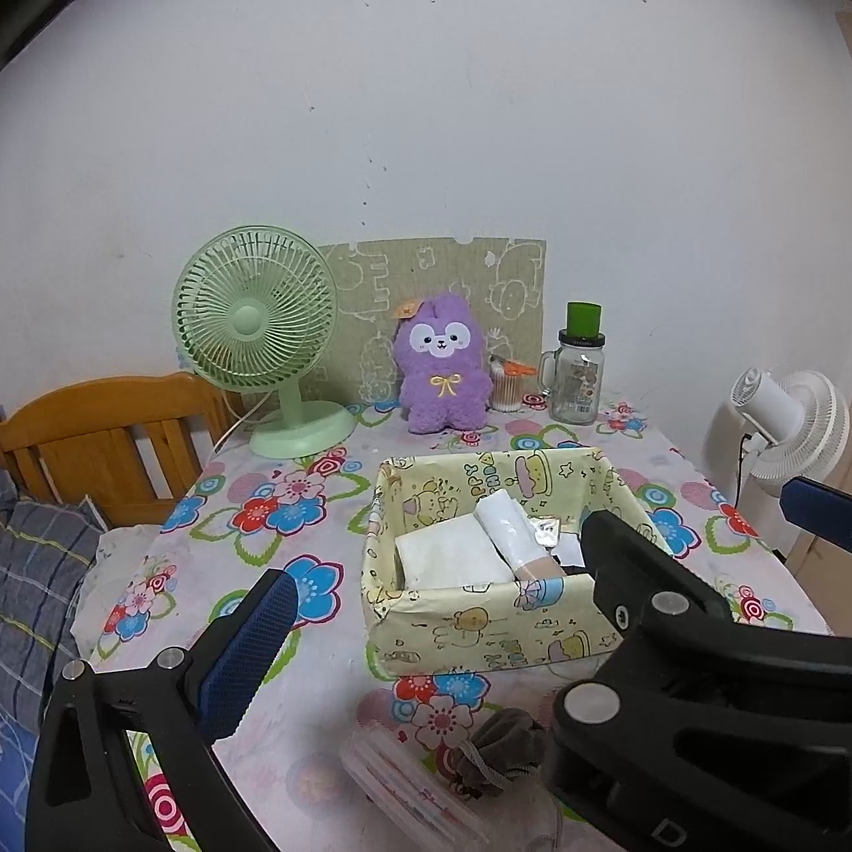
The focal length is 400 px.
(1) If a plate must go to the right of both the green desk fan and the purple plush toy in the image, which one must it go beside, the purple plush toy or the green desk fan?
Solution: the purple plush toy
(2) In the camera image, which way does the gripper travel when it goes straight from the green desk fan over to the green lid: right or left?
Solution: right
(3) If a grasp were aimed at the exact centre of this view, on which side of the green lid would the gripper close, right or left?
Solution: left
